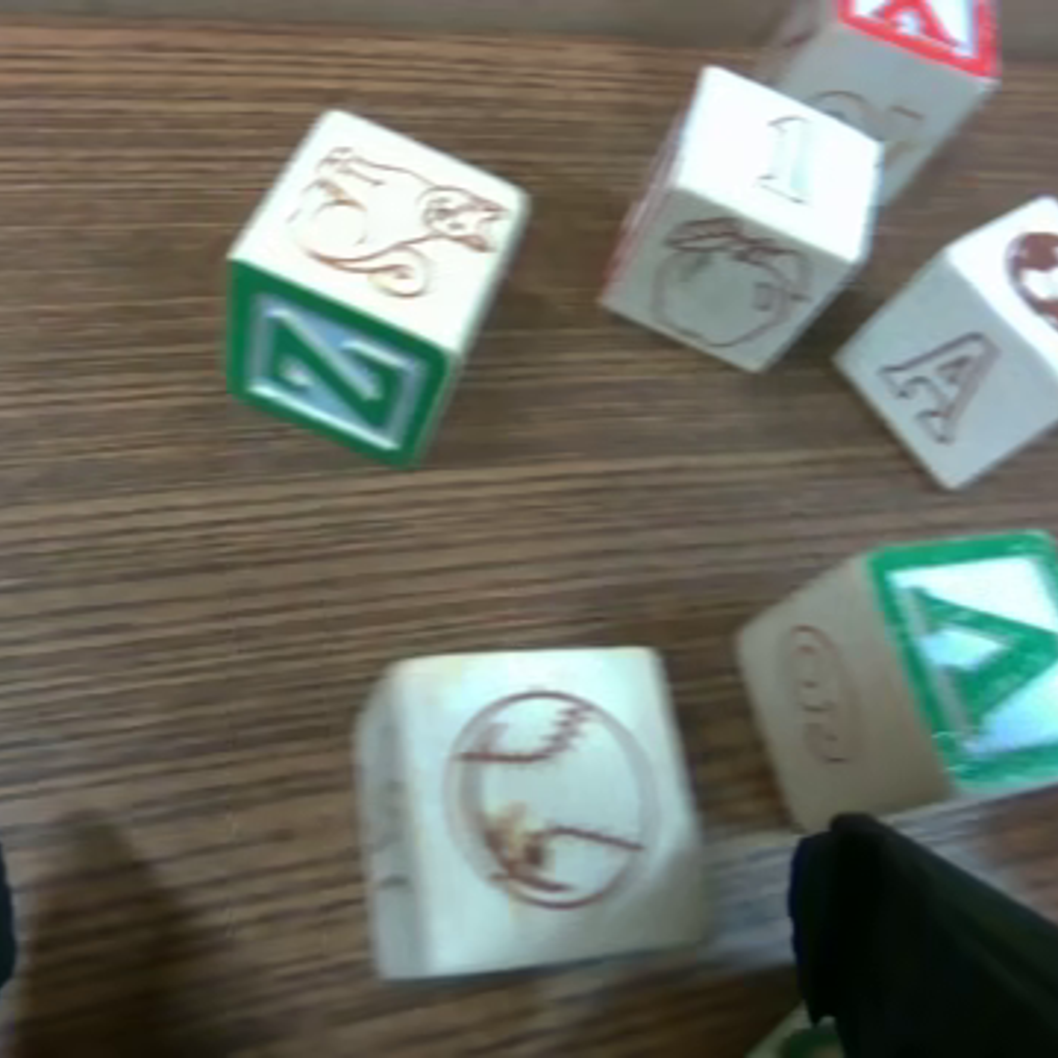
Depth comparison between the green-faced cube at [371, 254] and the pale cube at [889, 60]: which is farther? pale cube
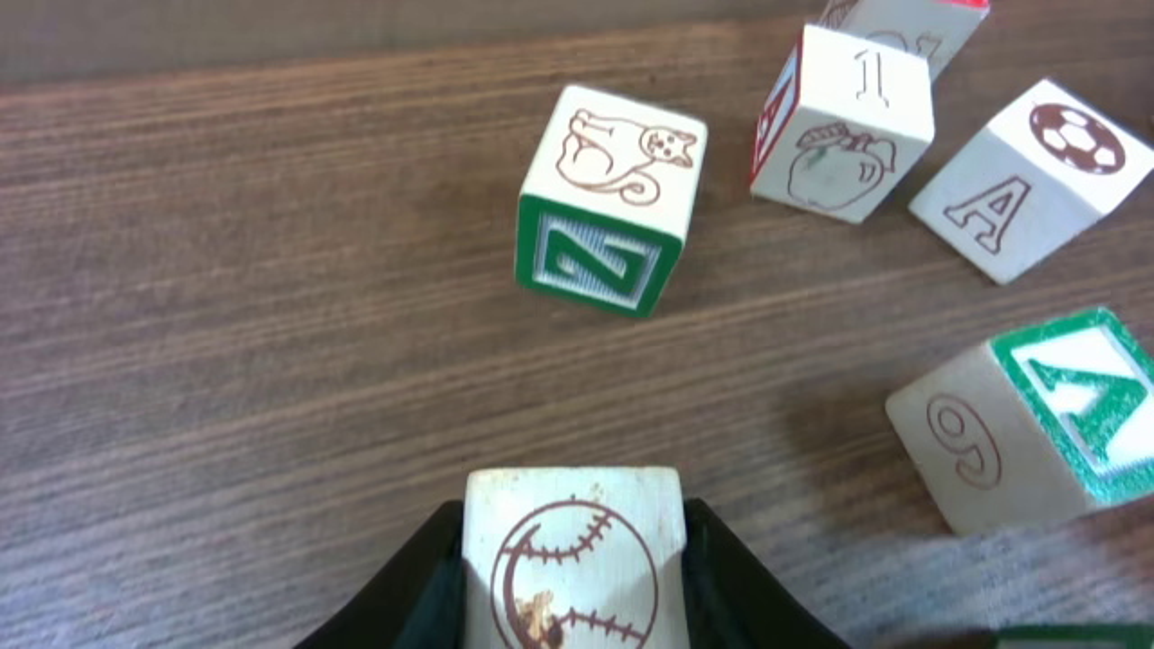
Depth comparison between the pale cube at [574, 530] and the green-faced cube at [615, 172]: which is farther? green-faced cube
